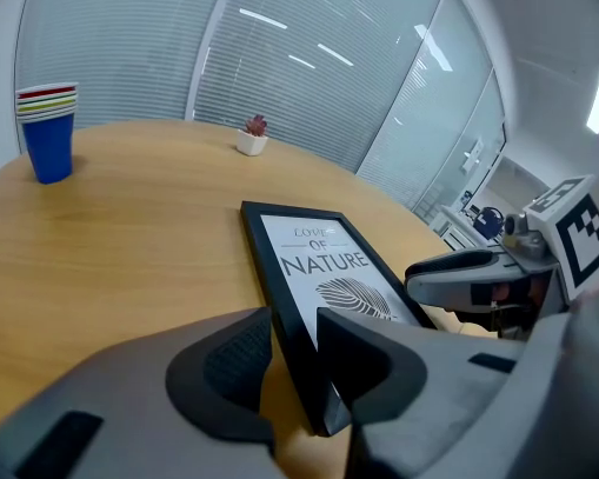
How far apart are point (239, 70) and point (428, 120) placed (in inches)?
56.37

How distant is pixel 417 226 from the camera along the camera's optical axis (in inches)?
18.16

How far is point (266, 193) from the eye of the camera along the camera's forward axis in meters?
0.249

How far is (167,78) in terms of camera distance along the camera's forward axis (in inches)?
18.46

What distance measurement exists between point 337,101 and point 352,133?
0.778 feet

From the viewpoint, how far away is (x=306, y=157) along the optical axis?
56.5 centimetres

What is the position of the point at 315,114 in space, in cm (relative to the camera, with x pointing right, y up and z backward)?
(9.2, 68.4, -83.4)

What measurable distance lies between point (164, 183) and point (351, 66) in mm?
1084

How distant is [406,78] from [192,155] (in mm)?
1358

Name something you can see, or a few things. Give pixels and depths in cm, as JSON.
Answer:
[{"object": "small potted plant", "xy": [253, 137], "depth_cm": 32.0}]

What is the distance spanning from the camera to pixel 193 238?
13.9 cm

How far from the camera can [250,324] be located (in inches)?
3.12

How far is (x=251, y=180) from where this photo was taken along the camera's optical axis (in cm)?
26.2

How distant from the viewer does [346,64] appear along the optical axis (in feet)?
2.169

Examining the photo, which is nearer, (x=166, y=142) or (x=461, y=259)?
(x=461, y=259)

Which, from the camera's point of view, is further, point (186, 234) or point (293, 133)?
point (293, 133)

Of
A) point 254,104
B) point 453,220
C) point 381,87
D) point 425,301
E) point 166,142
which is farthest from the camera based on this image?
point 453,220

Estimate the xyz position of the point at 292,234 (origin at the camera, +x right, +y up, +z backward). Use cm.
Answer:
(-0.7, 0.5, -18.6)
